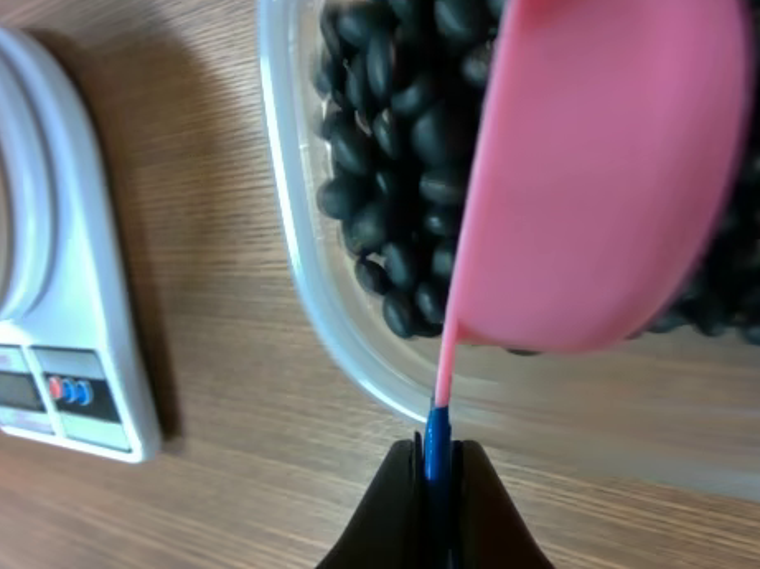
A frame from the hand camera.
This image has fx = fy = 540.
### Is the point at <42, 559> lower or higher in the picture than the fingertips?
lower

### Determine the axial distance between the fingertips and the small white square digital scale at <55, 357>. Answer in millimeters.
152 millimeters

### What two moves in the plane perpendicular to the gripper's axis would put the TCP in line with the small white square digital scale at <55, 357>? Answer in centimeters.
left 19.5 centimeters; down 7.9 centimeters

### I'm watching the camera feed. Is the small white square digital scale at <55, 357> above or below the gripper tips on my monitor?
above

